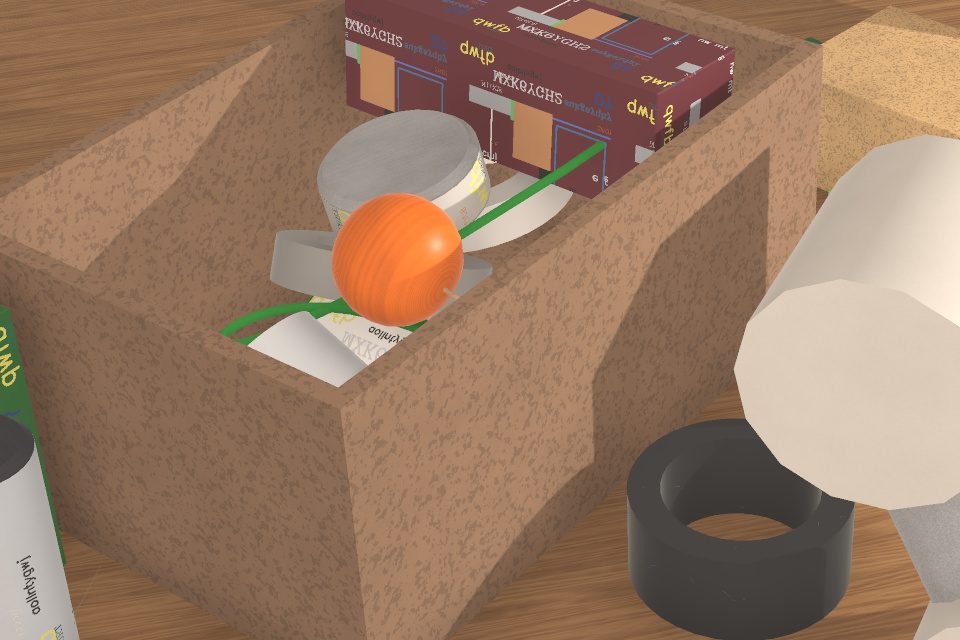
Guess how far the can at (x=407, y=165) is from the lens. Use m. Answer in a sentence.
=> The can at (x=407, y=165) sits about 1.031 m away.
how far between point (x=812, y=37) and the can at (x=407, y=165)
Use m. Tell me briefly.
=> Approximately 0.511 m.
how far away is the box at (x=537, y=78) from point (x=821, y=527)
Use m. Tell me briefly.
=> About 0.276 m apart.
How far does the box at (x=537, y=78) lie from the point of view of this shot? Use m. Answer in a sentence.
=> The box at (x=537, y=78) sits about 1.052 m away.
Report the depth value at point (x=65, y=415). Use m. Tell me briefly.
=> Around 0.986 m.
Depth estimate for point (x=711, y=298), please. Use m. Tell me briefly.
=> Roughly 1.066 m.
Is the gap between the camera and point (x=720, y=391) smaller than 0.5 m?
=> No
